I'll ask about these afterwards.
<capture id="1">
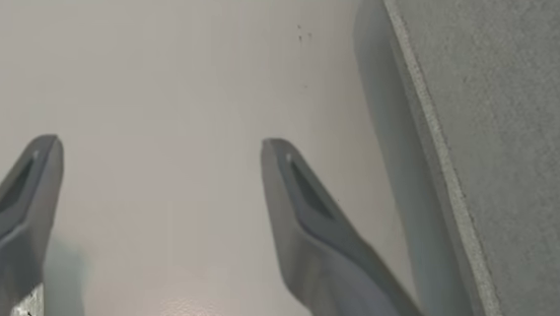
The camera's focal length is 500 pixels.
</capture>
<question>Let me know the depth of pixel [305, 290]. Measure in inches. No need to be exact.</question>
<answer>Looks like 4 in.</answer>
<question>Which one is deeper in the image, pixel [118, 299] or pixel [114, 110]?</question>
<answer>Pixel [114, 110], I'd say.</answer>
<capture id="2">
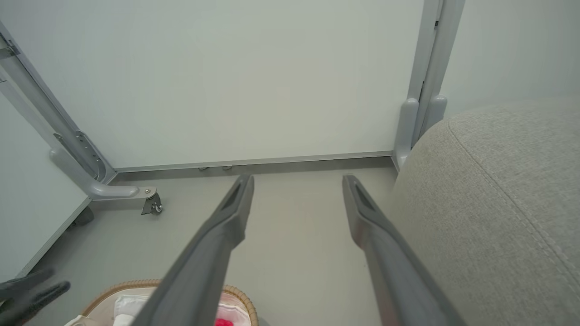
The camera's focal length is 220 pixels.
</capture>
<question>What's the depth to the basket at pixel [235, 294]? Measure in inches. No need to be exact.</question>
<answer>Roughly 13 in.</answer>
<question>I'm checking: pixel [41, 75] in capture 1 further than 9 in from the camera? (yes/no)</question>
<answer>Yes.</answer>
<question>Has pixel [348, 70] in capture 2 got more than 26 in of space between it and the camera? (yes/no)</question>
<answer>No.</answer>
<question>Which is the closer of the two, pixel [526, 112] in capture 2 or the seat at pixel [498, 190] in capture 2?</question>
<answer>the seat at pixel [498, 190] in capture 2</answer>
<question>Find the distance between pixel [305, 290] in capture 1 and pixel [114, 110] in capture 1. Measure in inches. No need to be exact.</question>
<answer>14 in</answer>
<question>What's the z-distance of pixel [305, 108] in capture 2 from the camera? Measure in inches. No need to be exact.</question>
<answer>That's 23 in.</answer>
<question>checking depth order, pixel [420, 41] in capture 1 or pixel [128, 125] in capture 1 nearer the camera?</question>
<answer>Closer: pixel [420, 41] in capture 1</answer>
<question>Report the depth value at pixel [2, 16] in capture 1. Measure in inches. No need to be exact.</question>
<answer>Roughly 17 in from the viewpoint.</answer>
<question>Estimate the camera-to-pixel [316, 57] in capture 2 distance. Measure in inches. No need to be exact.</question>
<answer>Somewhere near 20 in.</answer>
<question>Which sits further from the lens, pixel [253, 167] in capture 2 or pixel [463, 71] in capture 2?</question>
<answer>Pixel [253, 167] in capture 2, by depth.</answer>
